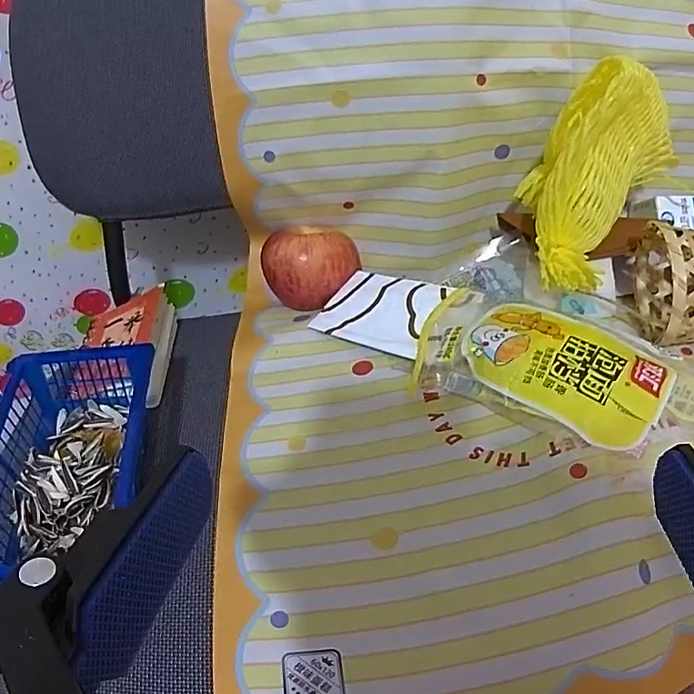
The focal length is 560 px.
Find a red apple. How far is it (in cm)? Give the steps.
Pixel: (306, 263)
Edges: (274, 293), (336, 230)
Size in pixels = sqrt((336 - 274)^2 + (293 - 230)^2) = 88 px
Real size ≈ 7.1 cm
Depth = focal length * real size / size in pixels = 560 * 7.1 / 88 = 45.2 cm
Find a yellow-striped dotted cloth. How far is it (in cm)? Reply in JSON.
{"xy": [437, 583], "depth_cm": 25.5}
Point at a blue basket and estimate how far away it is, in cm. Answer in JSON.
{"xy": [49, 382], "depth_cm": 31.1}
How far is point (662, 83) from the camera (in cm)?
45.6
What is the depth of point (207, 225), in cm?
58.8
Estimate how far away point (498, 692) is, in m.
0.210
